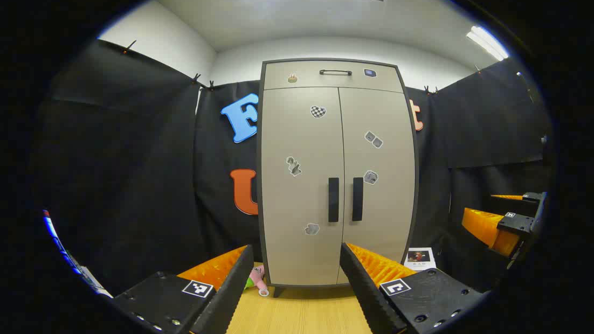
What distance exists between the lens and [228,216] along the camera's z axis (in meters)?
0.991

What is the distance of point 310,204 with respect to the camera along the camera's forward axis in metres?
0.495

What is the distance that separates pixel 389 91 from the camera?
1.655 feet

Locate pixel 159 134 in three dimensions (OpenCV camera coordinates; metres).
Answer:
(-0.740, -0.205, 0.696)

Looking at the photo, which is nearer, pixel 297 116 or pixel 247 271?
pixel 247 271

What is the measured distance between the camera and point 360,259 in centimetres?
11.4

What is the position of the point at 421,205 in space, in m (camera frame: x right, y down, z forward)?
(0.790, 0.268, 0.858)

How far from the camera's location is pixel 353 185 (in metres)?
0.489

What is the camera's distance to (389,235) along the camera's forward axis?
18.76 inches

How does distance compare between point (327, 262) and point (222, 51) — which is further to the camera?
point (222, 51)

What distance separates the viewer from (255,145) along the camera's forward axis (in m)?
1.029

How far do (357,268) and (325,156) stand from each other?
0.418 metres

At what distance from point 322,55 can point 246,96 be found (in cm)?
92.9

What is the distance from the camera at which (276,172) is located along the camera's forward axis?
1.643 ft

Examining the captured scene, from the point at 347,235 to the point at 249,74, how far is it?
165.3 centimetres

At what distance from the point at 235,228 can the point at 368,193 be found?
0.867 metres

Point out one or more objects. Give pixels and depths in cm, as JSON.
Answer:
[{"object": "handle", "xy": [335, 71], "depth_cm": 51.5}, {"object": "beige double-door shoe cabinet", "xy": [336, 175], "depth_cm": 49.7}]

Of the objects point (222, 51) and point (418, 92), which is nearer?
point (418, 92)
